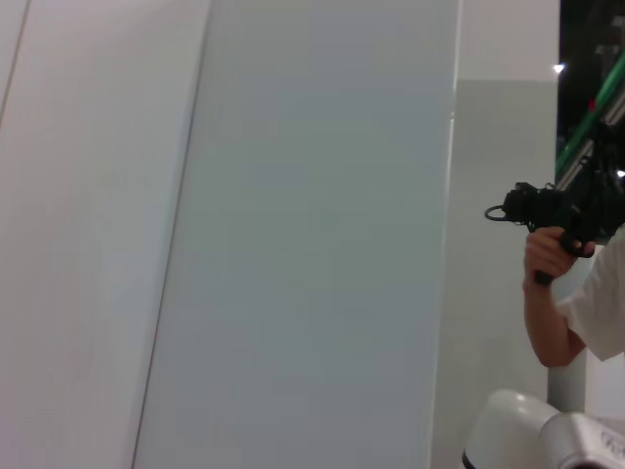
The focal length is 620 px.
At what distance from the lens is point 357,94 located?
0.927 metres

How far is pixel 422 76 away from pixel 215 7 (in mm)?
355

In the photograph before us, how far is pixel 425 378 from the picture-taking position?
2.691 ft

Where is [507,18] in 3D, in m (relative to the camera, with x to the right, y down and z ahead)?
(0.624, -0.693, 2.029)

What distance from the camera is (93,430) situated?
72.3cm

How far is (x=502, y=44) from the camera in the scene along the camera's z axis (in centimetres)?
201.2

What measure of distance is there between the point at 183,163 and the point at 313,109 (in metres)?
0.213

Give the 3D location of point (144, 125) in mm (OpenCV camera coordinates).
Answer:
(-217, -141, 803)

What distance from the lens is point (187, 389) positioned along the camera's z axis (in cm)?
84.8

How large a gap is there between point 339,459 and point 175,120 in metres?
0.521

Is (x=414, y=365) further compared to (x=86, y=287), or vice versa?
(x=414, y=365)

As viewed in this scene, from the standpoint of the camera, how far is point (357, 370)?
830mm

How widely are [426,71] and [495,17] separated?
50.08 inches

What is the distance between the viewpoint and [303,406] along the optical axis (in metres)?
0.826

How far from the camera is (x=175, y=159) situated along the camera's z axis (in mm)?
910

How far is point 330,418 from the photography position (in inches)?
32.24

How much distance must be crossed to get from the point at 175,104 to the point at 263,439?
48.5cm

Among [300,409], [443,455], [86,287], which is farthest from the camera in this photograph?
[443,455]

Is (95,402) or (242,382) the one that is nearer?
(95,402)

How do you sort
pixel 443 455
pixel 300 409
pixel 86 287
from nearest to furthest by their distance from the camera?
1. pixel 86 287
2. pixel 300 409
3. pixel 443 455

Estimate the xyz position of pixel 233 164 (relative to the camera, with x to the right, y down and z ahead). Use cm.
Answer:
(-11.7, -10.5, 92.6)

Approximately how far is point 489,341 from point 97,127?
4.660 ft

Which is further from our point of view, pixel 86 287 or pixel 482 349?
pixel 482 349
